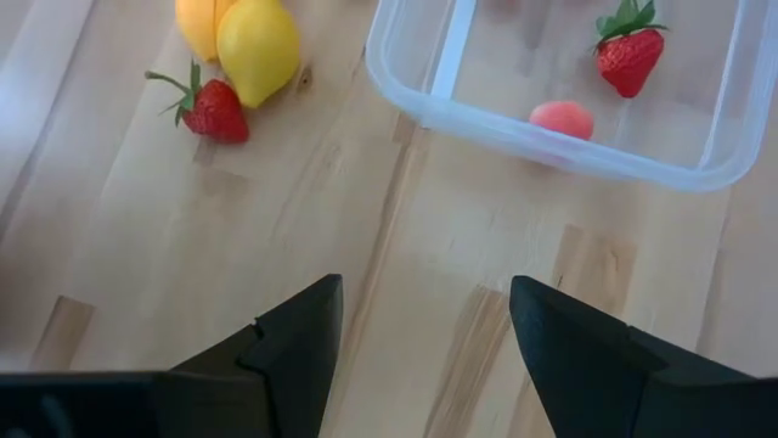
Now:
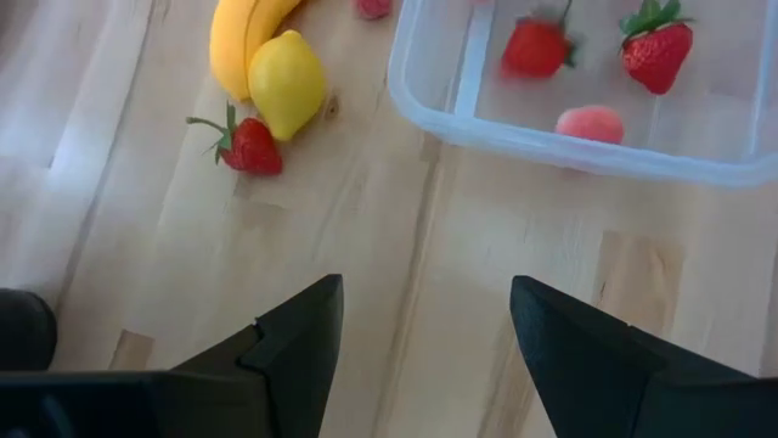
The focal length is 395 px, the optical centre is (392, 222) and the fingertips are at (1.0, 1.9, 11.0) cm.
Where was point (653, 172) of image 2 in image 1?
[619, 170]
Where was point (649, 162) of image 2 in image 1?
[617, 161]
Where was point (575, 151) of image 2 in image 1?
[549, 145]
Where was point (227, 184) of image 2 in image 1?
[187, 149]
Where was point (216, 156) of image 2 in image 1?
[177, 117]
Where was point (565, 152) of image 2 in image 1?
[539, 145]
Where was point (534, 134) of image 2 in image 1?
[510, 123]
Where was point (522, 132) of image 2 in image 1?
[499, 120]
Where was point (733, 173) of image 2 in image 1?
[692, 177]
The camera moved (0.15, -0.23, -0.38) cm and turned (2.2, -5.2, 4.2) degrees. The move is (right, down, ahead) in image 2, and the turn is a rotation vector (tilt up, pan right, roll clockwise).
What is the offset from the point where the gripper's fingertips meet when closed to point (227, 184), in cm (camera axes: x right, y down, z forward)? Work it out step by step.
Match in image 1: (187, 149)
Lens distortion: small
Corrected for the turn = (187, 149) rotated by (-2.2, 5.2, -4.2) degrees = (228, 180)
Shift in y = 180 - 184 = -4 px, too small to triangulate
Depth ~ 24.6 cm
Right of the camera = (x - centre x) * depth / focal length = (227 - 392) * 24.6 / 395 = -10.3 cm
Down from the camera = (y - centre y) * depth / focal length = (184 - 222) * 24.6 / 395 = -2.4 cm
From the fingertips = (right, down, depth) - fingertips = (-10.3, -2.4, 24.6) - (1.0, 1.9, 11.0) = (-11.3, -4.3, 13.6) cm
Would the fingertips close on that exact spot? no
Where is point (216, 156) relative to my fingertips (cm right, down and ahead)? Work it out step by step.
Match in image 1: (177, 117)
Lens distortion: small
Corrected for the turn = (177, 117) rotated by (-2.2, 5.2, -4.2) degrees = (217, 151)
Shift in y = 151 - 156 = -5 px, too small to triangulate
Depth ~ 24.2 cm
Right of the camera = (x - centre x) * depth / focal length = (216 - 392) * 24.2 / 395 = -10.8 cm
Down from the camera = (y - centre y) * depth / focal length = (156 - 222) * 24.2 / 395 = -4.0 cm
From the fingertips = (right, down, depth) - fingertips = (-10.8, -4.0, 24.2) - (1.0, 1.9, 11.0) = (-11.8, -5.9, 13.2) cm
Would the fingertips close on that exact spot? no
